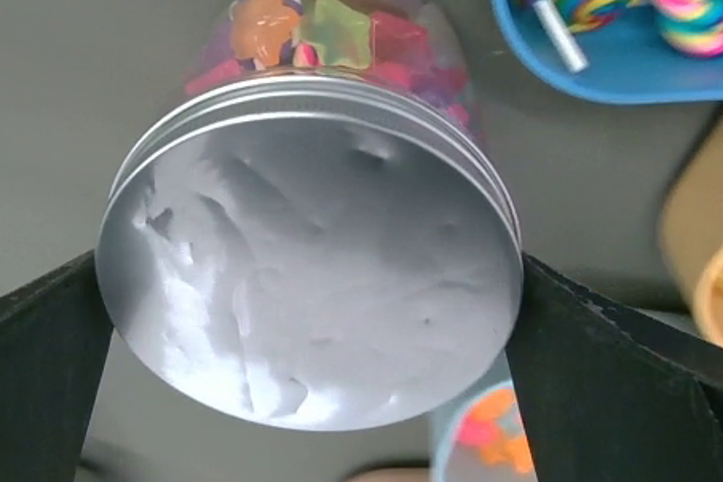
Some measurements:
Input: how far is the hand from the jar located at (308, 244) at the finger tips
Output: Something like 3.8 cm.
